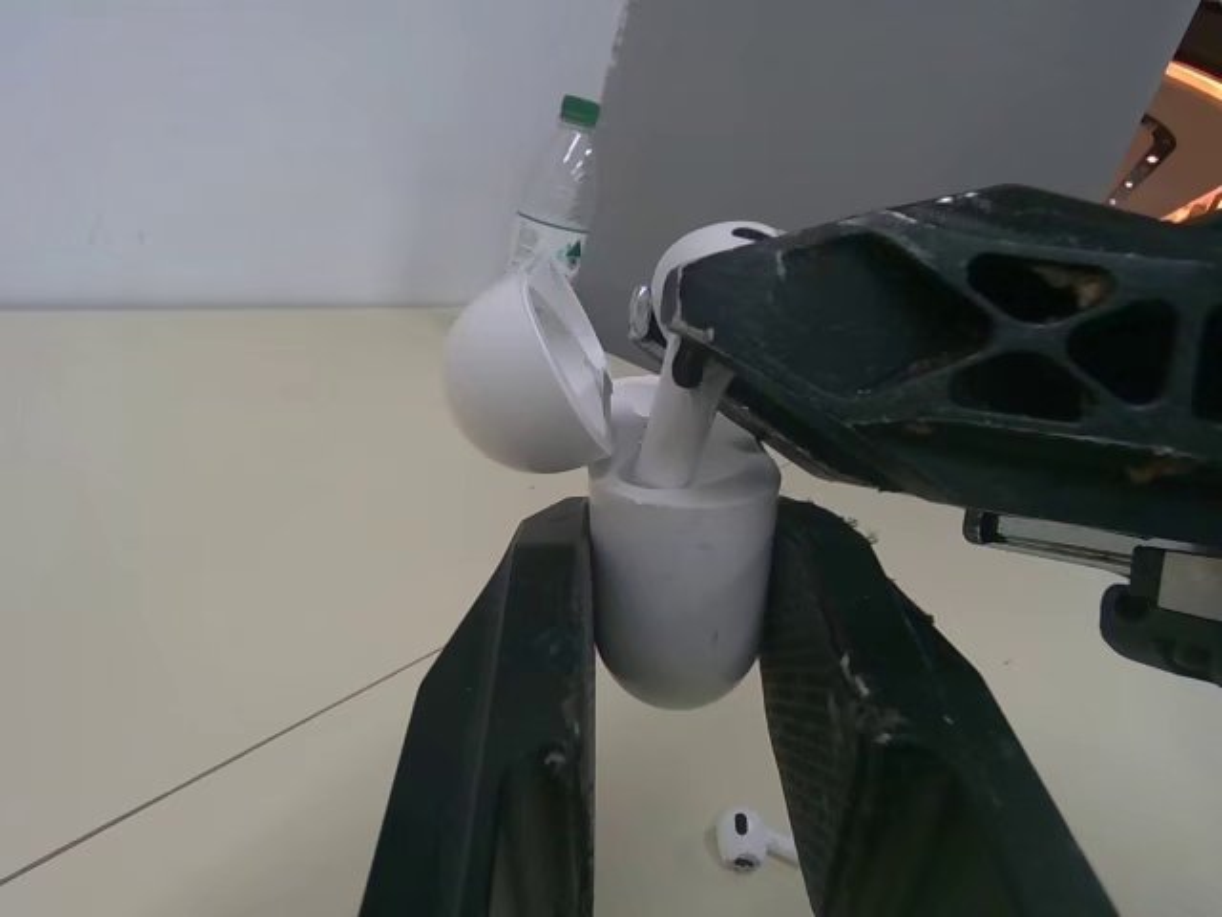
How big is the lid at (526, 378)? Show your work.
Physical span ≈ 2.0 cm
Edges: (483, 292), (571, 468)
Apparent span = sqrt((571 - 483)^2 + (468 - 292)^2) = 197 px
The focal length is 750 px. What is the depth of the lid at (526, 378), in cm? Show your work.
Depth = focal length * physical span / apparent span = 750 * 2.0 / 197 = 7.6 cm
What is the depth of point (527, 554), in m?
0.078
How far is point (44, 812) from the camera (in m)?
0.185
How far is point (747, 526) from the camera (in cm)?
7.7
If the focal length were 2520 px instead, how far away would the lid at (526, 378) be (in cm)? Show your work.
Depth = focal length * physical span / apparent span = 2520 * 2.0 / 197 = 25.6 cm
